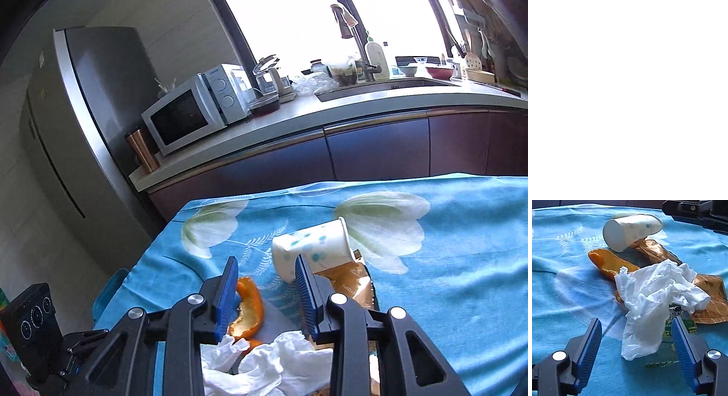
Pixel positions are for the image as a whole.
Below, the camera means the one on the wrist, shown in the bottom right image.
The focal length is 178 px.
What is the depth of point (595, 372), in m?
0.136
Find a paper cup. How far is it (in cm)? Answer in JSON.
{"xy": [632, 228], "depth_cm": 25.7}
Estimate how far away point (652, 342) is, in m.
0.149
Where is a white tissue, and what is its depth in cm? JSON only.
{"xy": [657, 297], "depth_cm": 16.2}
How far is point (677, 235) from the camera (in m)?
0.412
